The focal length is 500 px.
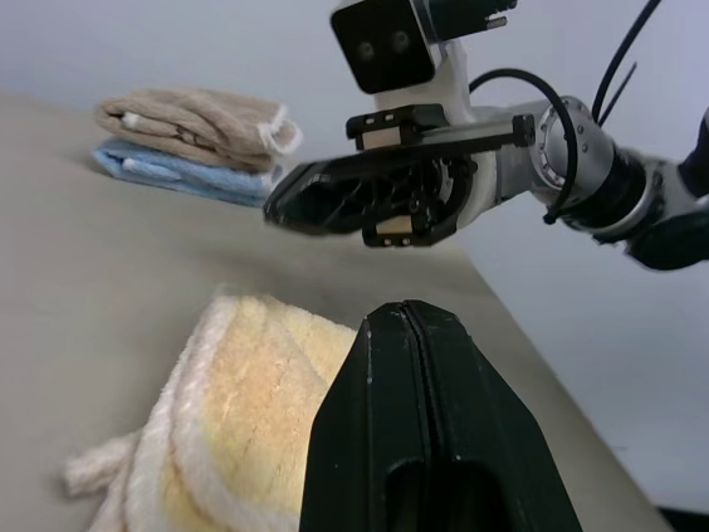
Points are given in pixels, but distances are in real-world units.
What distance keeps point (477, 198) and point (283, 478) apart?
0.496 feet

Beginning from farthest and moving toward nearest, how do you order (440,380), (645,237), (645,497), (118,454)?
(645,237) → (645,497) → (118,454) → (440,380)

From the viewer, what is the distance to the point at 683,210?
335mm

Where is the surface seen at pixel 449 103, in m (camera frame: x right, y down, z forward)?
(0.045, -0.077, 0.238)

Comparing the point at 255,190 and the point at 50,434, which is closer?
the point at 50,434

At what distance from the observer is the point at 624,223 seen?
34.2cm

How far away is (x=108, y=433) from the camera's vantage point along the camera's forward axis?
0.179m

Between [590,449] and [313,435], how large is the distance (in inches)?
9.89

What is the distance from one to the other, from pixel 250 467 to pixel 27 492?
7.0 cm

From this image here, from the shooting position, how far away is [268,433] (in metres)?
0.179

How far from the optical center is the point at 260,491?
0.533ft

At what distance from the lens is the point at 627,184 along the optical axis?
1.086 feet

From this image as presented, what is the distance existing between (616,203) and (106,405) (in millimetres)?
325

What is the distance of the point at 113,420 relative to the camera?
0.185m

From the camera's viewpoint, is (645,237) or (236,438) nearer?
(236,438)

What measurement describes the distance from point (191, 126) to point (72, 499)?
33.9 cm

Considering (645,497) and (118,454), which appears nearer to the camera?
(118,454)

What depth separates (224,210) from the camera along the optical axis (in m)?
0.447

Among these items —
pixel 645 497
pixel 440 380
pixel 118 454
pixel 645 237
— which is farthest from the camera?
pixel 645 237

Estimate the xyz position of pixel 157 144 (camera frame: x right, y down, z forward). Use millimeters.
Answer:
(-172, -107, 432)

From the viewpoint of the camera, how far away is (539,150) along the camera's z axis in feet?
0.997

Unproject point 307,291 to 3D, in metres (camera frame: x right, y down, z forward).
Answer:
(-0.033, 0.018, 0.343)

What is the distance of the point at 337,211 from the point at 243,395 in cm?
9.7
